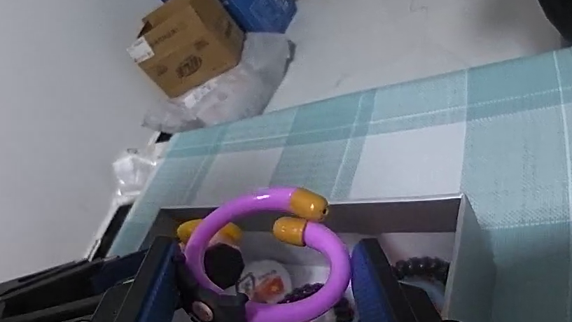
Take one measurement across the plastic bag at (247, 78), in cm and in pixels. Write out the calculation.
True size ≈ 41.2 cm
Opposite edges: (178, 131), (291, 46)
Apparent size = √((291 - 178)² + (131 - 46)²) = 141 px
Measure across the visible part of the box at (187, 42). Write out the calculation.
True size ≈ 28.7 cm
Opposite edges: (146, 74), (227, 13)
Apparent size = √((227 - 146)² + (74 - 13)²) = 101 px
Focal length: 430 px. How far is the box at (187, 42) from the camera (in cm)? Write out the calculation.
Distance = focal length · true size / apparent size = 430 · 28.7 / 101 = 122.2 cm
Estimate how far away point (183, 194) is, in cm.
36.0
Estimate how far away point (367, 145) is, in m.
0.28
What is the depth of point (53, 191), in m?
1.03
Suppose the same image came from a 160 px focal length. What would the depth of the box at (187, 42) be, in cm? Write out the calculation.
Distance = focal length · true size / apparent size = 160 · 28.7 / 101 = 45.5 cm
